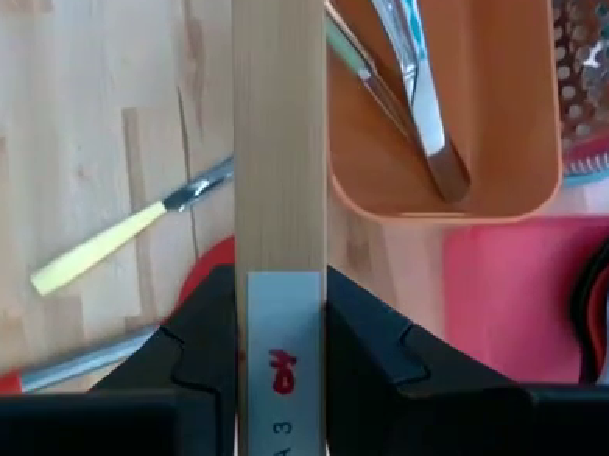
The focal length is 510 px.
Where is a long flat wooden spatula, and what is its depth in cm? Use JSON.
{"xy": [281, 83], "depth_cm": 8.7}
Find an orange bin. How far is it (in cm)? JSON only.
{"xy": [444, 98], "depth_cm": 38.6}
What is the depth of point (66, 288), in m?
0.374
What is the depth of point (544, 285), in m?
0.384
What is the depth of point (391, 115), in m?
0.357
